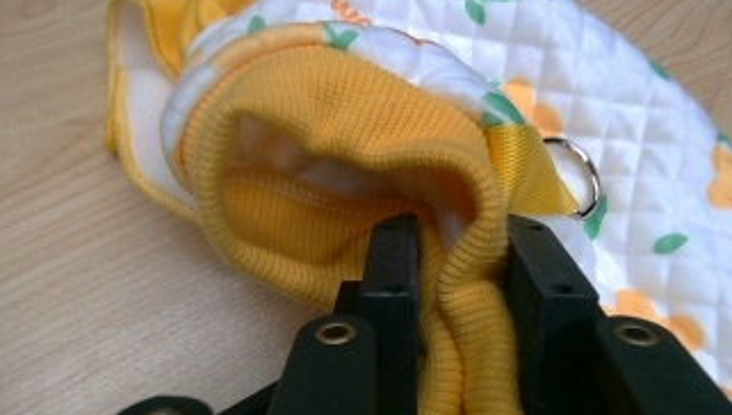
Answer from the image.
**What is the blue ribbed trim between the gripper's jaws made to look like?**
The ribbed trim between the jaws is not blue but golden yellow.

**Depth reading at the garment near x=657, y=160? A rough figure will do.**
~12 centimetres

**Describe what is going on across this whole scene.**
A black two-jaw gripper is closing on part of a soft fabric item lying on a pale wood-grain surface. The item is made of quilted, printed cloth with a ribbed edge, and a strap with a ring is attached to it.

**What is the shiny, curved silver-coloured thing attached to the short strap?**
A metal D-ring

